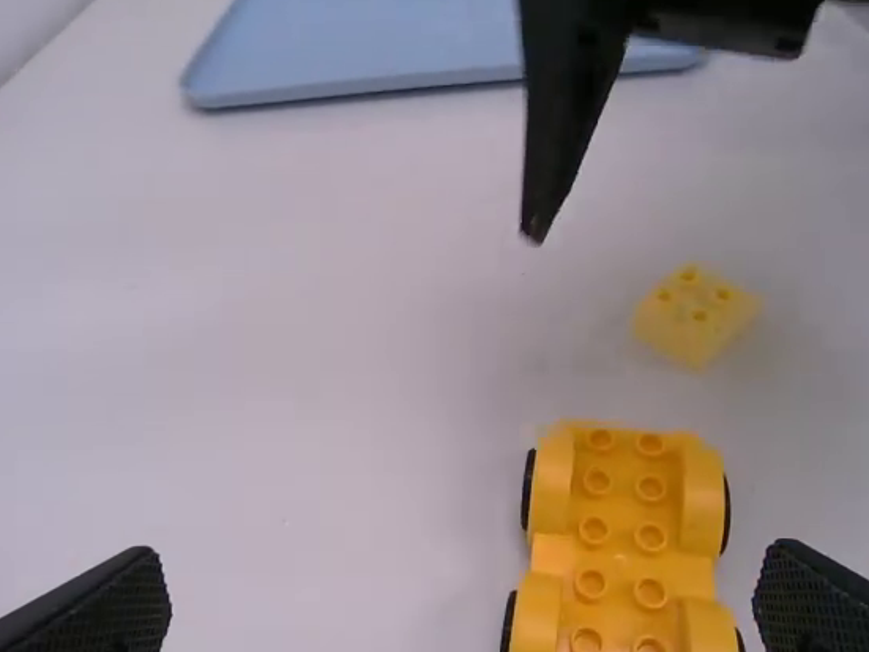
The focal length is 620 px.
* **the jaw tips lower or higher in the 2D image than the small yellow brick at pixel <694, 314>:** lower
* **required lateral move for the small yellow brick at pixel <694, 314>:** right
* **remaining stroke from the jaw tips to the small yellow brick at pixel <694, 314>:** 6.0in
